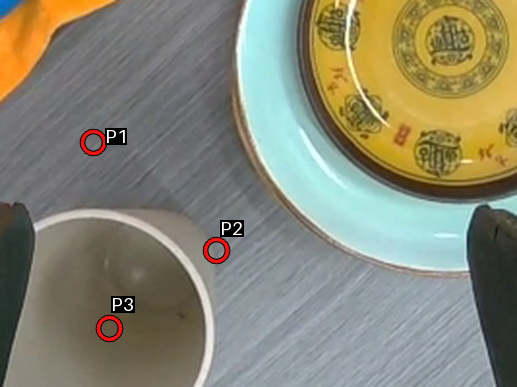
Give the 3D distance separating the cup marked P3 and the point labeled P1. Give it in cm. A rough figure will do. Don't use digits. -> ten centimetres
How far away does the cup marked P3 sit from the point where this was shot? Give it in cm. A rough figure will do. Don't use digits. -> thirty-seven centimetres
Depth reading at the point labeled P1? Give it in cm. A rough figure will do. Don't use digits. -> forty centimetres
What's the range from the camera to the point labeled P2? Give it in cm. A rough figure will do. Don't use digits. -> forty centimetres
